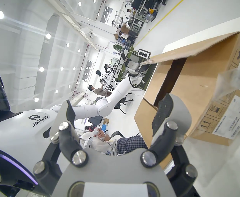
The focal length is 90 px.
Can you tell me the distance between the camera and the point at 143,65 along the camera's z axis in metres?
0.44

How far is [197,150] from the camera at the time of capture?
309 millimetres

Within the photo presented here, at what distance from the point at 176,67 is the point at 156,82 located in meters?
0.09

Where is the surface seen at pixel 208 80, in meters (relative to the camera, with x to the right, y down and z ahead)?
(0.190, -0.039, 0.189)

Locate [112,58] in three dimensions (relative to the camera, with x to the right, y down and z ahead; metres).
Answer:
(-0.593, -2.832, 6.342)

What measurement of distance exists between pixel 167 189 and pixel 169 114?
1.99 inches

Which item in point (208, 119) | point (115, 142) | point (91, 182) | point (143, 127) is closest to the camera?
point (91, 182)

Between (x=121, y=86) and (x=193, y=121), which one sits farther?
(x=121, y=86)

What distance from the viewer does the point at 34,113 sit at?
346mm

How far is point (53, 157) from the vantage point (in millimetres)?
68

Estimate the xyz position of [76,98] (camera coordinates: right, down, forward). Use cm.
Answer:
(-333.8, 3.5, 681.8)

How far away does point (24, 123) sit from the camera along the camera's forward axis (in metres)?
0.29

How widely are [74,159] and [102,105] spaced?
61.5 centimetres

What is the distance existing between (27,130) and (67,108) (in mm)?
315

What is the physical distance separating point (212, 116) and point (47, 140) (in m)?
0.48

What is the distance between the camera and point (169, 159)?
8.94 inches

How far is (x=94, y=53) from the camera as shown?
652.8 centimetres

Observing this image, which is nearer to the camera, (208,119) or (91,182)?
(91,182)

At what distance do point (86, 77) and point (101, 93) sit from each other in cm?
411.3

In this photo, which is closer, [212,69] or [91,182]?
[91,182]

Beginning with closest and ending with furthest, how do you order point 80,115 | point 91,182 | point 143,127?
point 91,182
point 143,127
point 80,115

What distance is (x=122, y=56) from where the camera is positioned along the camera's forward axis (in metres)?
0.44

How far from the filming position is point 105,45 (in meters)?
6.26
